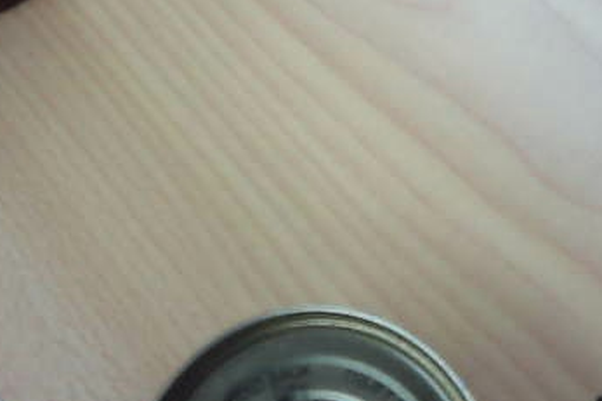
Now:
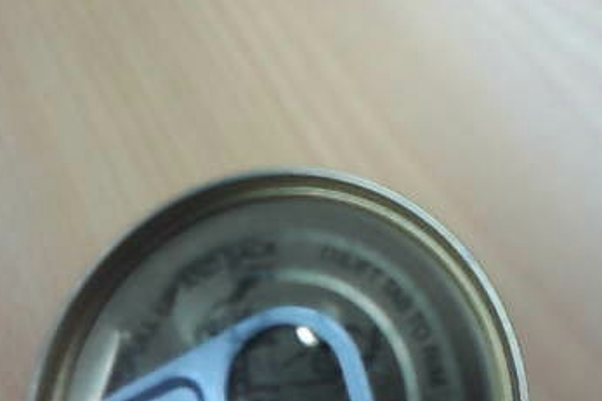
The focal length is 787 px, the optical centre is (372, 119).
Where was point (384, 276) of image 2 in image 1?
moved
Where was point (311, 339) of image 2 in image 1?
moved
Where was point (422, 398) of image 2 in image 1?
moved
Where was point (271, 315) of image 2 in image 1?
moved
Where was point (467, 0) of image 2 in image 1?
out of view
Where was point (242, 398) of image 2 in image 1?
moved
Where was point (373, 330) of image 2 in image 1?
moved
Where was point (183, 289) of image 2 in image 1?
moved
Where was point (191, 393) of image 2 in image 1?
moved
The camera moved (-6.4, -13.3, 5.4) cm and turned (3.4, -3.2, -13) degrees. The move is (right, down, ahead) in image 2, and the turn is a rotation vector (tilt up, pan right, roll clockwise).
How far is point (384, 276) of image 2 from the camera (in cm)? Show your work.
In image 1: it moved, so can't triangulate
Depth ≈ 10.0 cm
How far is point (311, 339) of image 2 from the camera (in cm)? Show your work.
In image 1: it moved, so can't triangulate
Depth ≈ 9.4 cm
